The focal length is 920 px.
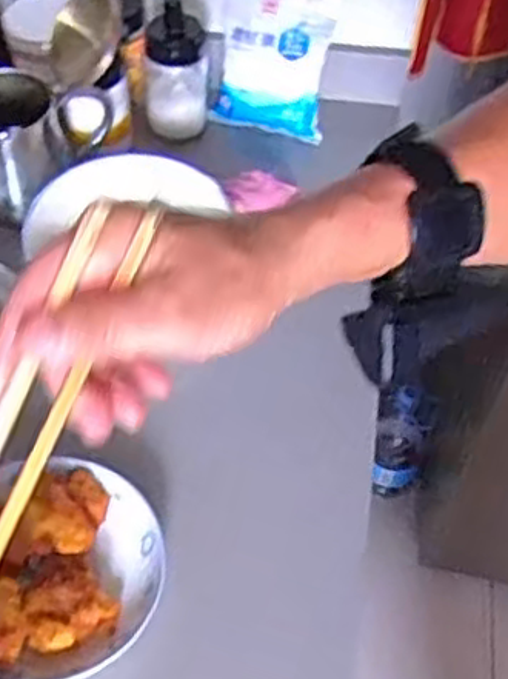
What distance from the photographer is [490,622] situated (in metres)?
1.373

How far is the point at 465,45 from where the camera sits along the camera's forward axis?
1149 millimetres

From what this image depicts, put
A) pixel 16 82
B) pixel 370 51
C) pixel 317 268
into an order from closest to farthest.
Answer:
pixel 317 268, pixel 16 82, pixel 370 51

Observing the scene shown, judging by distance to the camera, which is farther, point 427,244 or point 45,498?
point 45,498

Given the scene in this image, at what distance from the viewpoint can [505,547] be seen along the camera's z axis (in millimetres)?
1350

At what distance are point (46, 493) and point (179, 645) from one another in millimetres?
692

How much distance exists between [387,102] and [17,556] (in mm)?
666

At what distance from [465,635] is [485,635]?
1.27 inches

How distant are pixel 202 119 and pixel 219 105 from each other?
0.099ft

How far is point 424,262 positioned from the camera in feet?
1.437

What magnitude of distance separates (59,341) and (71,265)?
0.030 m

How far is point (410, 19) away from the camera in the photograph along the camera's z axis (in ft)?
3.327

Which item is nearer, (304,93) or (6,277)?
(6,277)

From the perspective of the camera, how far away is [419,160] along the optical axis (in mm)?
417

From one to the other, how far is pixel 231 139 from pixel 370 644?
76.5 centimetres

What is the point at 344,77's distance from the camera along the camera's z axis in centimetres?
102.3

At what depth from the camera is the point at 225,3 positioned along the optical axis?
3.293 feet

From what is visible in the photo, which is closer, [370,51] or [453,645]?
[370,51]

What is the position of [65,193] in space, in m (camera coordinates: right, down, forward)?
(-0.178, -0.136, 0.865)

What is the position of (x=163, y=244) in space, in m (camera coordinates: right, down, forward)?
(-0.036, -0.037, 0.364)

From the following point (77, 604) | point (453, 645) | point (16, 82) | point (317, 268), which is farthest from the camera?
point (453, 645)

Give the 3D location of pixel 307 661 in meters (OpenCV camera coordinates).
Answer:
(0.079, 0.476, 1.327)

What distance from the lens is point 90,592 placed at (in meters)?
0.636
